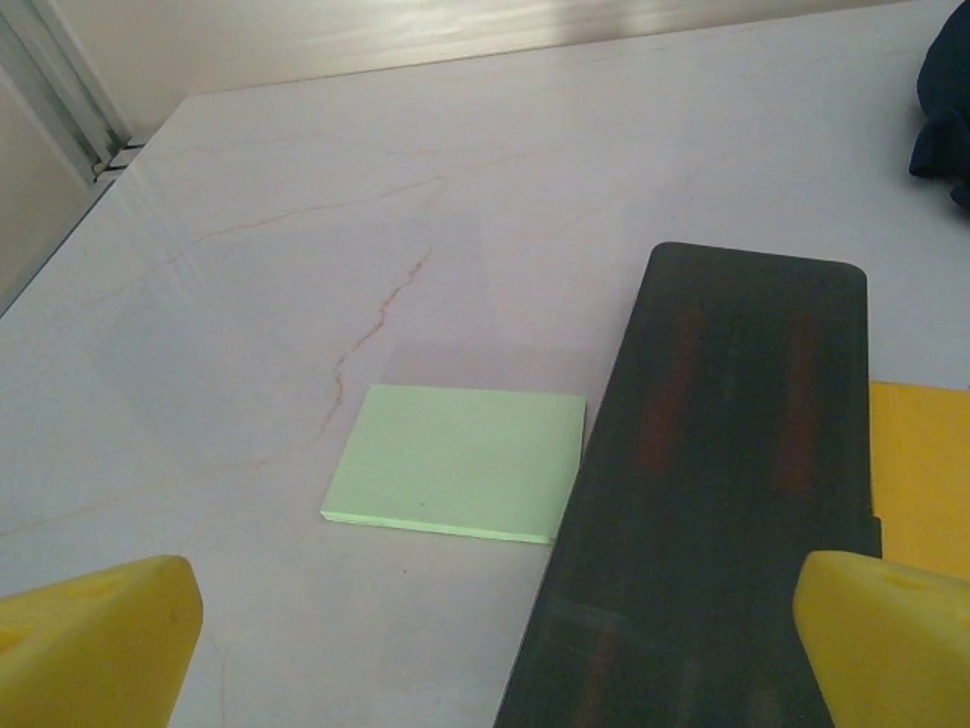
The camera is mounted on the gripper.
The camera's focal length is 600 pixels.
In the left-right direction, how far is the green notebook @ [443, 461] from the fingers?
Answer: Left: 0.016 metres
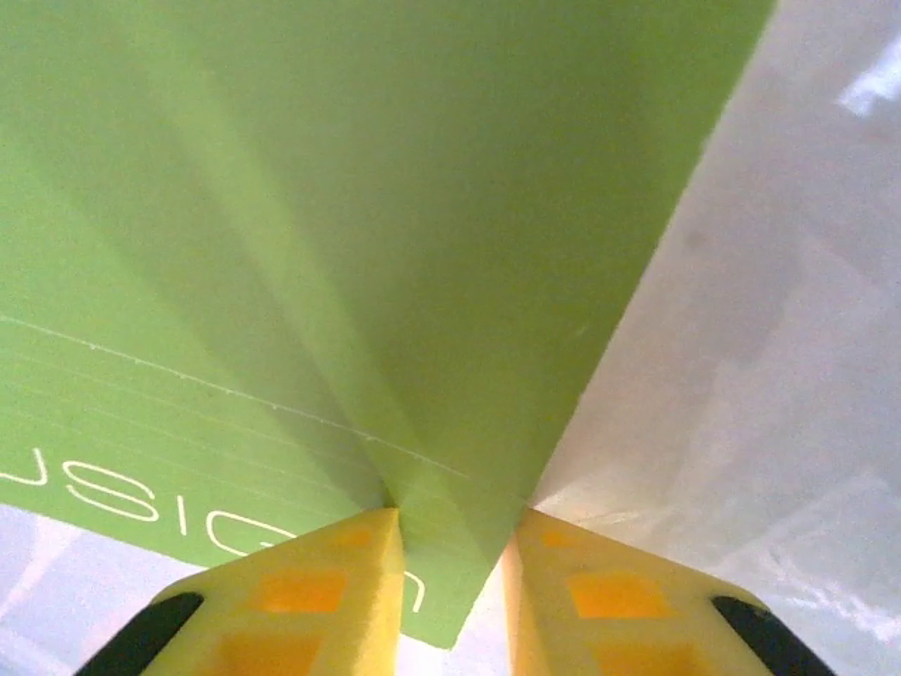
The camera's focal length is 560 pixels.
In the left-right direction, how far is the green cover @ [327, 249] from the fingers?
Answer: Left: 0.016 metres
